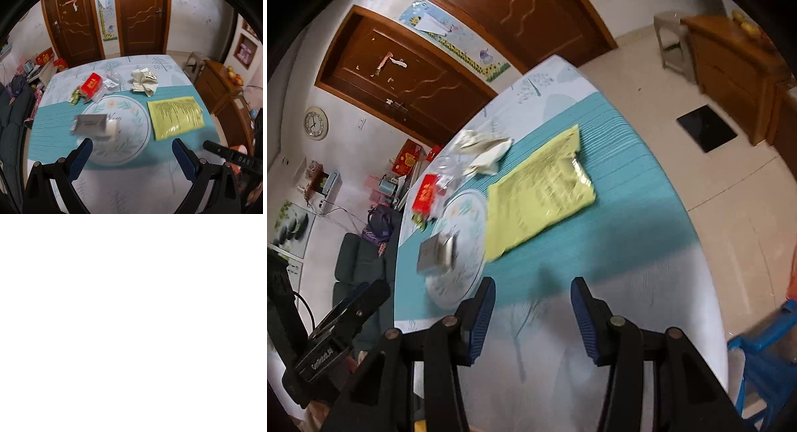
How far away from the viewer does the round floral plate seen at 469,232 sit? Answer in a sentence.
The estimated depth of the round floral plate seen at 469,232 from the camera is 29.5 cm.
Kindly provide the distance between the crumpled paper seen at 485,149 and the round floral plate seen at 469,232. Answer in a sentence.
The actual distance between the crumpled paper seen at 485,149 and the round floral plate seen at 469,232 is close to 12.7 cm.
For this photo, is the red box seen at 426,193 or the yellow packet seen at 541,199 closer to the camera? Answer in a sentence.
Comparing how far the red box seen at 426,193 and the yellow packet seen at 541,199 are from the camera, the nearer is the yellow packet.
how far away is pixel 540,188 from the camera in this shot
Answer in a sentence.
The estimated depth of pixel 540,188 from the camera is 19.0 cm.
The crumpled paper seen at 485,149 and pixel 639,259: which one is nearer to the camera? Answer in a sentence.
Of pixel 639,259 and the crumpled paper seen at 485,149, the one nearer the lens is pixel 639,259.
